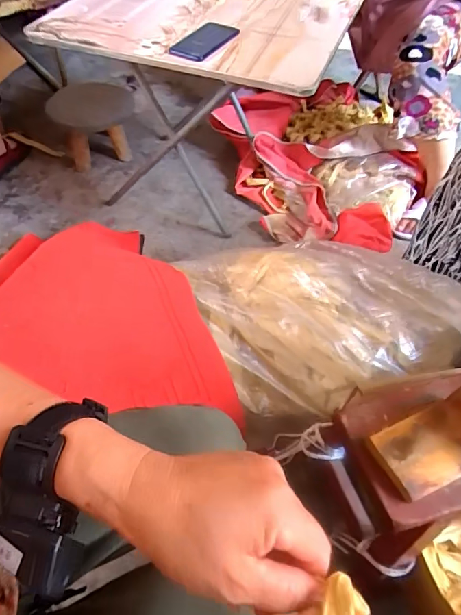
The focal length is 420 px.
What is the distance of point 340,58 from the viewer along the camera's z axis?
6.123 feet

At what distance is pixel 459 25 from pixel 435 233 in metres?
0.59

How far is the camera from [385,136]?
1190mm

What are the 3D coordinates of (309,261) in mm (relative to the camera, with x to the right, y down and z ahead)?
(154, -96, 881)

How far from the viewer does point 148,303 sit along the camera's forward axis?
83.0 centimetres

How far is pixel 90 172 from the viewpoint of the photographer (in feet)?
4.12

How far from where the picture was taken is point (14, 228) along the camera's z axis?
1102 millimetres

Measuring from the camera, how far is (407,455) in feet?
1.41

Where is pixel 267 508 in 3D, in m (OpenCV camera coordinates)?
(0.017, 0.099, 0.218)

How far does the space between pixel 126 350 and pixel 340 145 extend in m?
0.86

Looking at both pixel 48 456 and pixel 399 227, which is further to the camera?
pixel 399 227

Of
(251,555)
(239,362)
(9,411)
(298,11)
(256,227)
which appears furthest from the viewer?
(256,227)

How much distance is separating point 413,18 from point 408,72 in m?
0.27

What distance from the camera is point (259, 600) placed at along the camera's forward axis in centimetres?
21.5

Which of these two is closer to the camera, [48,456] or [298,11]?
[48,456]

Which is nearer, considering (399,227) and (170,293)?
(170,293)

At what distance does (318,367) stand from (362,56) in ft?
3.52

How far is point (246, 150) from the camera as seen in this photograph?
133.4 cm

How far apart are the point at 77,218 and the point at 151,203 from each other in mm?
225

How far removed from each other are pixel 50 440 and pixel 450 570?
62.5 cm

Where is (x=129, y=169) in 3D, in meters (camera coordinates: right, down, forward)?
(-0.325, -0.439, 1.294)

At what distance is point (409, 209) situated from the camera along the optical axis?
125.9 centimetres

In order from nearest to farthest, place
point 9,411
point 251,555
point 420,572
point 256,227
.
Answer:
point 251,555, point 9,411, point 420,572, point 256,227
